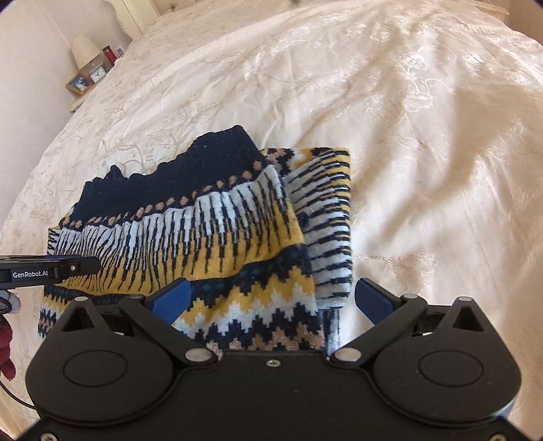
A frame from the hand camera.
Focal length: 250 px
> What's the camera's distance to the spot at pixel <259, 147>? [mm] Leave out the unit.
283
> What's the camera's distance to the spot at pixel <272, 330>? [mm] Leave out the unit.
154
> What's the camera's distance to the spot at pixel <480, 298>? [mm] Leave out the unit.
137
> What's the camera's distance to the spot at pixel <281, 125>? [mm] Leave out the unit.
282
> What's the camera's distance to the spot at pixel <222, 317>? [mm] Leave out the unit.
170
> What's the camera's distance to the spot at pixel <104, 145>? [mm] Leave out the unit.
402
